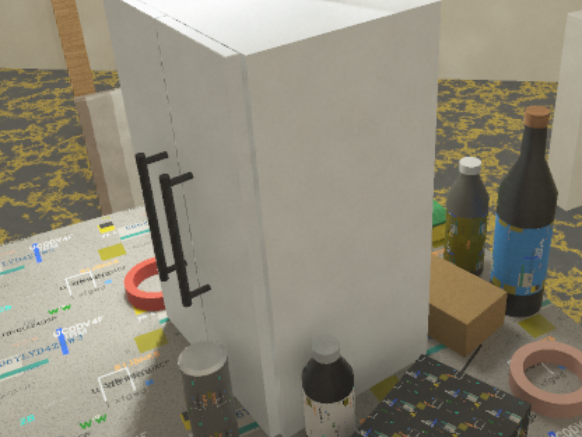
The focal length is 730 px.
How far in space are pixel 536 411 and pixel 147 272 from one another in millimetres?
603

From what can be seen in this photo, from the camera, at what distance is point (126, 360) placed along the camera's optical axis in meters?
0.999

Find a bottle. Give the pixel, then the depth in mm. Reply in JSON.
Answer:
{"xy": [328, 398], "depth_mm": 790}

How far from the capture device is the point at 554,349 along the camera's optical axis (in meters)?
0.919

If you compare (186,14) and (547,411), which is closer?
(186,14)

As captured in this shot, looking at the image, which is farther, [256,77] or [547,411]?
[547,411]

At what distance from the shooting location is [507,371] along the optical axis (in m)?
0.926

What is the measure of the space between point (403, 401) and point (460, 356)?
0.540ft

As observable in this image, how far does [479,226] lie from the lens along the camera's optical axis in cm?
103.5

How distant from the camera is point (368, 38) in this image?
2.211 feet

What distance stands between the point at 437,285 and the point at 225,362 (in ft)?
1.106

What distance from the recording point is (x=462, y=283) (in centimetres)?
98.9

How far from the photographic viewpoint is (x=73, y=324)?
1069mm

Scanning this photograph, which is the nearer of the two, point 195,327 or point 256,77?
point 256,77

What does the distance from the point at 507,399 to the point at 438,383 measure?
7.9 cm

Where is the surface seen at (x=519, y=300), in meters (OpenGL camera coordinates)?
(0.316, -0.113, -0.992)

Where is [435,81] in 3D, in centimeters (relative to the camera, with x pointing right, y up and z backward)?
(15.2, 14.3, -75.1)

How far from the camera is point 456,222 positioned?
103.7 cm
